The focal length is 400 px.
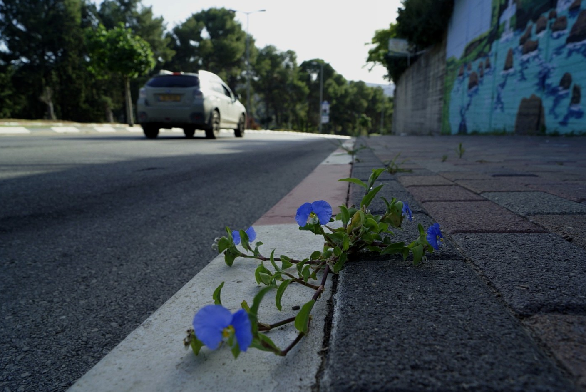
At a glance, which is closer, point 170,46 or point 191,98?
point 191,98

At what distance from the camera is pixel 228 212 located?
250 centimetres

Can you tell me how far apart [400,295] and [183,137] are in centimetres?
1047

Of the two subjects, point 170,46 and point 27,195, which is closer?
point 27,195

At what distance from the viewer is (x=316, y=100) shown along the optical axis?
2406 inches

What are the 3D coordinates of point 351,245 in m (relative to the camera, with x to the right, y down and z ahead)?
(0.14, 0.12, 0.95)

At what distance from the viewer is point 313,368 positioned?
2.00 feet

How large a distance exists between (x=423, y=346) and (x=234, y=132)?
12036 millimetres

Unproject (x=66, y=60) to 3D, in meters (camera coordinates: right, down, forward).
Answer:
(-18.47, -11.03, 32.80)

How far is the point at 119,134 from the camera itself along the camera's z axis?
39.4 feet

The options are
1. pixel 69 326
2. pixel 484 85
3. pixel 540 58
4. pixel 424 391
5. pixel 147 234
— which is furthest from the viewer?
pixel 484 85

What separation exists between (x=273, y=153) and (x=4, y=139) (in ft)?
19.3

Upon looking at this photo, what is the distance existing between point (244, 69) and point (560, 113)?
40325 millimetres

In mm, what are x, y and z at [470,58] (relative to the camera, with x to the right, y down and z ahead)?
(5485, -4247, 12412)

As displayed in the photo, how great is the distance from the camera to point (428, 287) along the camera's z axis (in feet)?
2.63

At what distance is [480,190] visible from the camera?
1.93 metres

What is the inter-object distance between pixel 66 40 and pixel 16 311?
3832 centimetres

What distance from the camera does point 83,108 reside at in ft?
113

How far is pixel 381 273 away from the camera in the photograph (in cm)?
89

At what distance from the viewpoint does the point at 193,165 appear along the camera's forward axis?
471 cm

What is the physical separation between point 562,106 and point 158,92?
8431 millimetres

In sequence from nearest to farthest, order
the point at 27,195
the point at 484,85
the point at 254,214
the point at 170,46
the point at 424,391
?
1. the point at 424,391
2. the point at 254,214
3. the point at 27,195
4. the point at 484,85
5. the point at 170,46

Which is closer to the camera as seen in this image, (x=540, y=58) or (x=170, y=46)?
(x=540, y=58)
